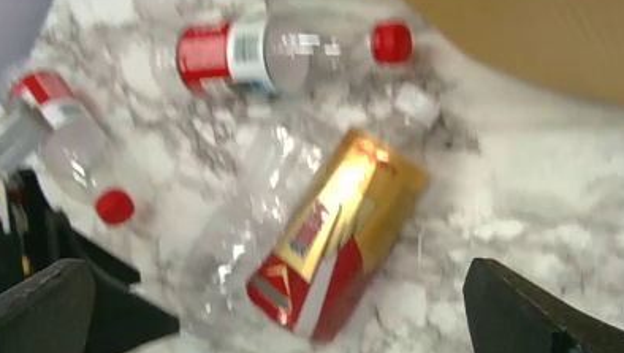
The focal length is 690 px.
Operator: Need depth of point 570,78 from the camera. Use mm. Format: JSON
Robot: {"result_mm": 406}
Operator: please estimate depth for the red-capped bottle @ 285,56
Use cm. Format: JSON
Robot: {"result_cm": 52.5}
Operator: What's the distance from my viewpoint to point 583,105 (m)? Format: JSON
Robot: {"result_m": 0.448}
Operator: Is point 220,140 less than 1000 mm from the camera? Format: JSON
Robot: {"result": true}
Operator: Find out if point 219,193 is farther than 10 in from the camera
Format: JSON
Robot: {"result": true}
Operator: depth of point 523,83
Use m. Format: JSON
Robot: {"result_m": 0.472}
